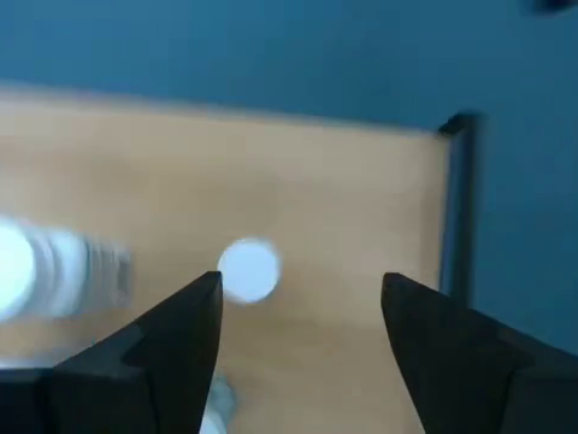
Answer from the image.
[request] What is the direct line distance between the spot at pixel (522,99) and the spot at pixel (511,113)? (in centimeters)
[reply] approximately 1.9 cm
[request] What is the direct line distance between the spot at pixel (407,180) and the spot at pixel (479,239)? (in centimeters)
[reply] approximately 18.6 cm
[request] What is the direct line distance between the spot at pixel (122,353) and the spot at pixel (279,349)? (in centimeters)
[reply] approximately 16.0 cm
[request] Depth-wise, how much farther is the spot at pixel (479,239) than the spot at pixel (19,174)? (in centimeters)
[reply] approximately 14.6 cm
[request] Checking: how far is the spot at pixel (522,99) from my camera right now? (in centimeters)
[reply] approximately 39.2 cm
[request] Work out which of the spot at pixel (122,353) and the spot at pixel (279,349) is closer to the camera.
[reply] the spot at pixel (122,353)
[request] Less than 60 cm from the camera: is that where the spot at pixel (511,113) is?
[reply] yep
